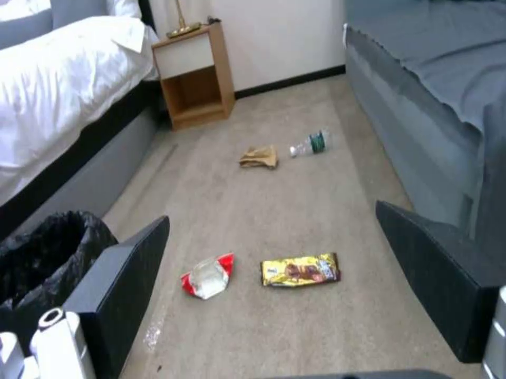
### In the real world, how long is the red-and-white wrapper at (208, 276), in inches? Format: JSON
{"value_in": 5.7}

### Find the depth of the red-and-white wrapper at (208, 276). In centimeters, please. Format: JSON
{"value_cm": 71.4}

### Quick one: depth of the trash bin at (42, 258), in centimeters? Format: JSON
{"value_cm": 61.7}

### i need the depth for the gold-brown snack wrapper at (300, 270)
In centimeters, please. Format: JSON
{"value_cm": 68.3}

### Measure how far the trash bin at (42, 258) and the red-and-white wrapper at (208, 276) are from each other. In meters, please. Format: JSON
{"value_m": 0.397}

